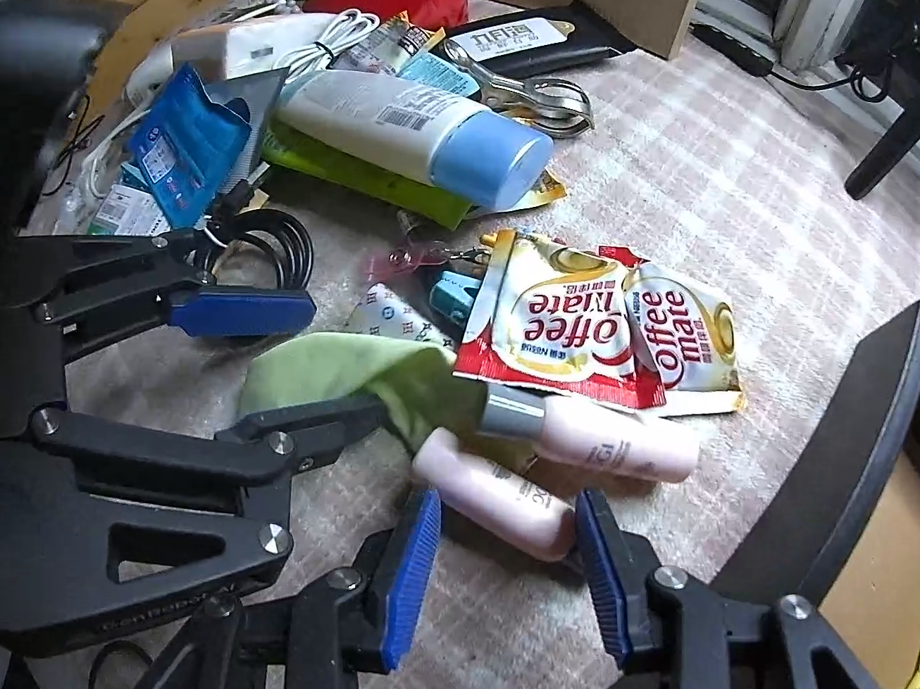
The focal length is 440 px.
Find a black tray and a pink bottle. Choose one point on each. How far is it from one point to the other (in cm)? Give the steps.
Black tray: at (858, 421), depth ≈ 11.3 cm
Pink bottle: at (497, 488), depth ≈ 12.0 cm
Difference in the image plane ≈ 12.5 cm
Depth difference = 12.0 − 11.3 = 0.7 cm
Straight-line distance = √(difference in the image plane² + depth difference²) = √(12.5² + 0.7²) = 12.5 cm
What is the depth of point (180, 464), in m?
0.07
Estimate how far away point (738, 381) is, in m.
0.14
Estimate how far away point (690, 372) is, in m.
0.14
